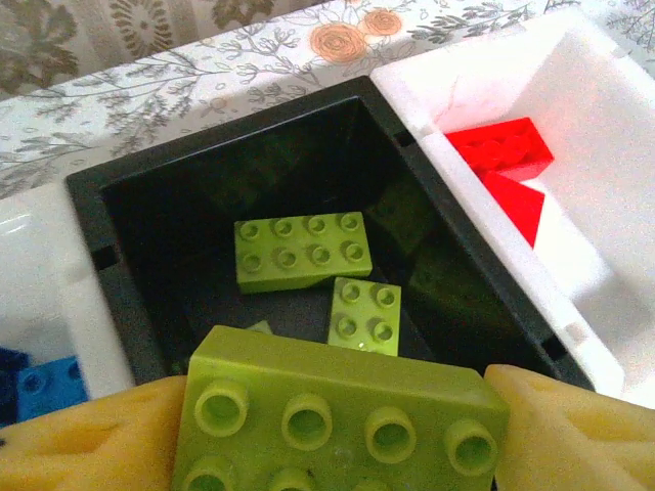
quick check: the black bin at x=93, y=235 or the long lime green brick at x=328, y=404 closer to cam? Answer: The long lime green brick
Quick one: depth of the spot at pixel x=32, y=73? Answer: Roughly 245 millimetres
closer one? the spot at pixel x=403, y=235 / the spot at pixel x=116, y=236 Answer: The spot at pixel x=116, y=236
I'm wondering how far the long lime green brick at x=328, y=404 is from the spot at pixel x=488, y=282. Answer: Roughly 82 millimetres
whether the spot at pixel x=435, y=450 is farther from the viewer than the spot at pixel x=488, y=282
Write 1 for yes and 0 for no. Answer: 0
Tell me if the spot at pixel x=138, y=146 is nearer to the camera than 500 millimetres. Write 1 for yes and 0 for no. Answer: 1
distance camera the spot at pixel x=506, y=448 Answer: Roughly 80 millimetres
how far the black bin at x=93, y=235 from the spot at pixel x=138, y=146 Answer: Roughly 124 millimetres
